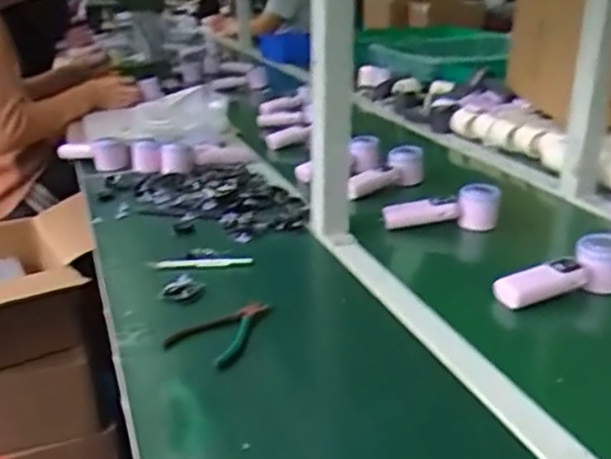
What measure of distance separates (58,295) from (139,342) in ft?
1.67

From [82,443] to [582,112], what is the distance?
3.839 feet

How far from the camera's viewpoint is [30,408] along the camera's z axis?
137.1cm

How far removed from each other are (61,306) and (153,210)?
11.12 inches

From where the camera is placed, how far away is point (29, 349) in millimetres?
1245

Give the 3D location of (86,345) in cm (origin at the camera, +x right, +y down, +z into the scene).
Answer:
(-42.6, 22.5, 127.2)

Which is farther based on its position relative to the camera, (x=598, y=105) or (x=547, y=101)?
(x=547, y=101)

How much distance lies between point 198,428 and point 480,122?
1.03 meters

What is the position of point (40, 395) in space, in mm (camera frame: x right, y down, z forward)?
(-549, 342, 1353)

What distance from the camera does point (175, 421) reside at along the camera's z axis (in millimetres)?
582

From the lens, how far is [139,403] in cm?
62.3

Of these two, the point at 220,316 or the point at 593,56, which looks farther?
the point at 593,56

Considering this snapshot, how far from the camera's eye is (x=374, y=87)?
1.87 m

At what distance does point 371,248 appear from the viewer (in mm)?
1009

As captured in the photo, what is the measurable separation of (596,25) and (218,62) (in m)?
1.44

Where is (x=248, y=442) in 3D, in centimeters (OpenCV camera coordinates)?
(-4.7, 17.8, 54.8)

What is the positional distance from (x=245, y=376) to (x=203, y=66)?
1604mm

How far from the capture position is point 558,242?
110.8cm

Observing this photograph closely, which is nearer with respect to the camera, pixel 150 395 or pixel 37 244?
pixel 150 395

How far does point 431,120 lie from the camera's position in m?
1.52

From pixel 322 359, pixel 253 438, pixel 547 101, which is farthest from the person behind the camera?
pixel 547 101

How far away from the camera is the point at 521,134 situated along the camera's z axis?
4.156ft

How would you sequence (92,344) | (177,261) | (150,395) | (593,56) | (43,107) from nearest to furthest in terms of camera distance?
(150,395) < (177,261) < (593,56) < (92,344) < (43,107)
